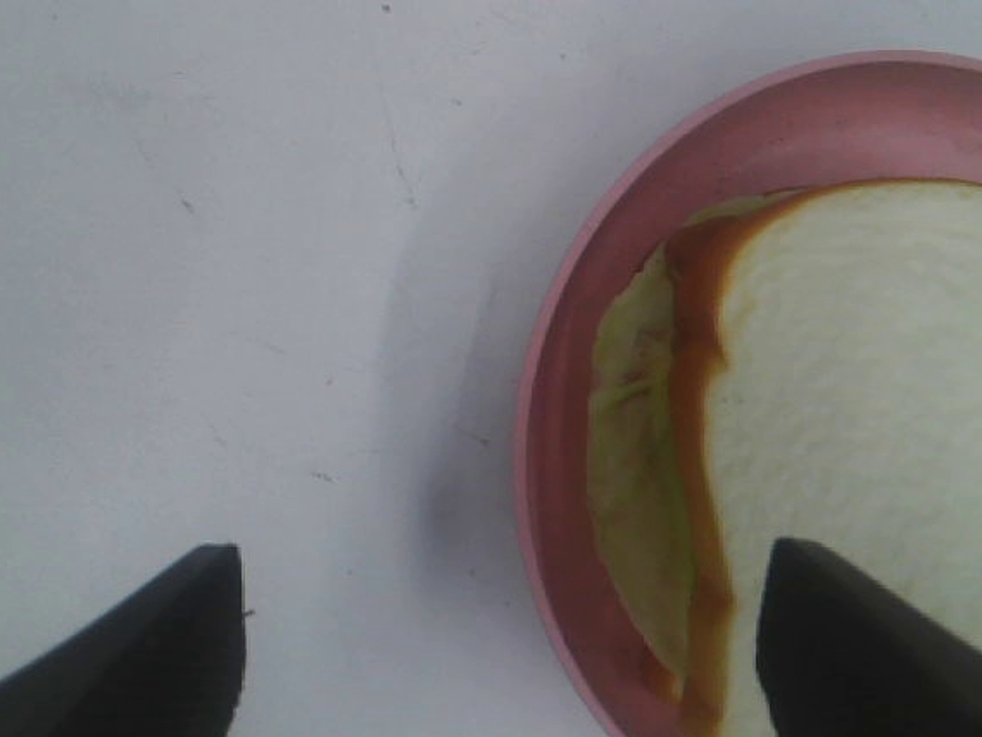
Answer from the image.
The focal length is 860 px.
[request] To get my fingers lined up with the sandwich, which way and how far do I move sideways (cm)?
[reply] From here, 7.4 cm to the right.
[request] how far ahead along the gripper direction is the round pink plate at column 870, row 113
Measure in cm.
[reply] It's 13.5 cm.
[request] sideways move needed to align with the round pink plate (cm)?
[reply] My estimate is 9.9 cm to the right.
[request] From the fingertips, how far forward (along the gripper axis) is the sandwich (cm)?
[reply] Approx. 8.4 cm.
